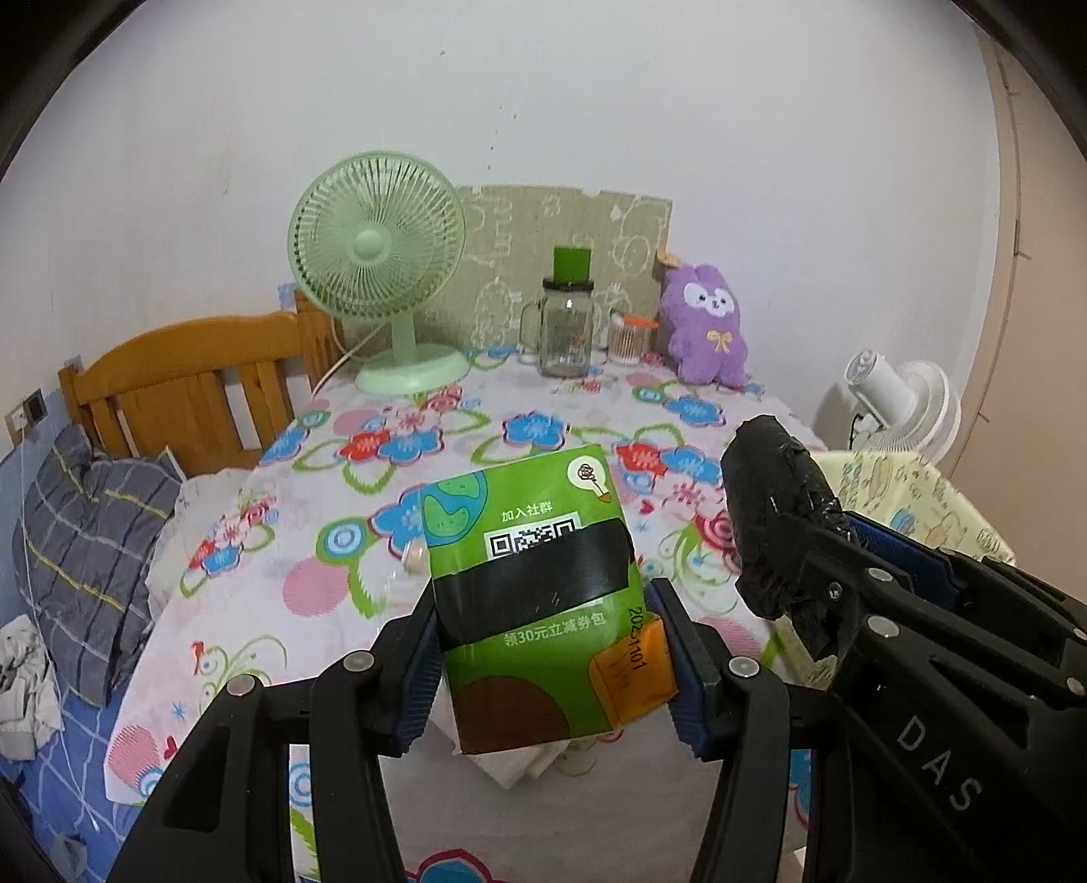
| Euclidean distance the small packet seen at (552, 645) to the purple plush toy seen at (700, 308) | 0.624 metres. |
| width of the small packet in scene | 0.049 metres. |
| proximity winner the small packet vs the purple plush toy | The small packet. |
